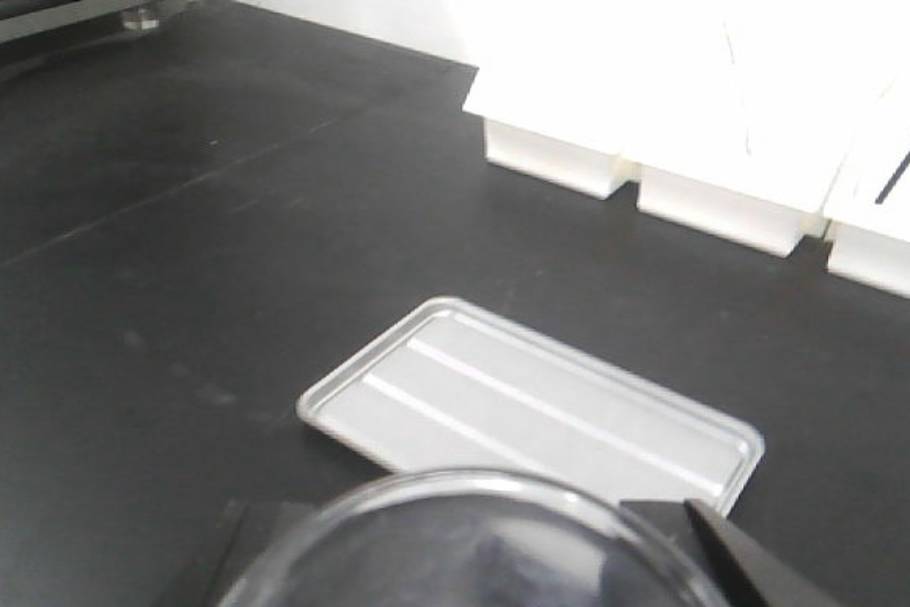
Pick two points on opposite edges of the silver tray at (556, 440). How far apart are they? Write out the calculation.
True size ~ 23.5 cm
Edges: (356, 355), (725, 513)
Size in pixels = sqrt((725 - 356)**2 + (513 - 355)**2) = 401 px
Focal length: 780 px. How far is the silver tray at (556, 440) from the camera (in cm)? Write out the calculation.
Depth = focal length * true size / size in pixels = 780 * 23.5 / 401 = 45.7 cm
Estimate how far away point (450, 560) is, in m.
0.105
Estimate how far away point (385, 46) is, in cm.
102.1
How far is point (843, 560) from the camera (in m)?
0.396
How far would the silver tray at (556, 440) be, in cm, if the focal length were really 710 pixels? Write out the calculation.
Depth = focal length * true size / size in pixels = 710 * 23.5 / 401 = 41.6 cm
